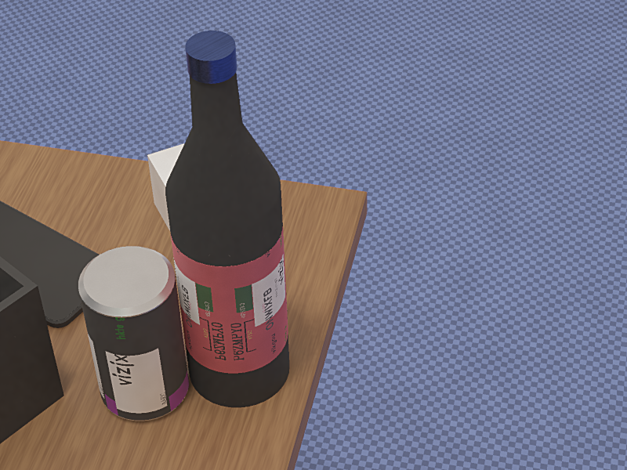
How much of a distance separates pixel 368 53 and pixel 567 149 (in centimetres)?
43.7

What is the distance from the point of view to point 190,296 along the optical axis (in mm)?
913

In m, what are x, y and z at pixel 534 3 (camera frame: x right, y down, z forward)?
(0.432, -0.454, 2.624)

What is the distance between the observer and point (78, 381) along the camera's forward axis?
1.005 meters

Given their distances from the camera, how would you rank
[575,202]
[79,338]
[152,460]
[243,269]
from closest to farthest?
[243,269]
[152,460]
[79,338]
[575,202]

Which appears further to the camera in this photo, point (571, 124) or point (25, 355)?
point (571, 124)

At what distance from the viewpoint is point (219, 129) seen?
82.5cm

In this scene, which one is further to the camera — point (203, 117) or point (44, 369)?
point (44, 369)

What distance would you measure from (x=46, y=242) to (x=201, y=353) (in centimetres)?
21.6

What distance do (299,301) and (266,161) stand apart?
217 mm

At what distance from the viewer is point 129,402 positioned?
0.957m

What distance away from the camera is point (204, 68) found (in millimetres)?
792

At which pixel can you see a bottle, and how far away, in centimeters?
[227, 240], 86.1 centimeters

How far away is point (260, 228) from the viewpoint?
0.866 meters

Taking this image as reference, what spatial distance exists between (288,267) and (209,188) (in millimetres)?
251

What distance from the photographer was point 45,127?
2385 millimetres

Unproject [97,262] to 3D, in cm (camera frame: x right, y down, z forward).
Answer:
(-14.9, 1.9, 92.2)

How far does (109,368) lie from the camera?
0.936 metres
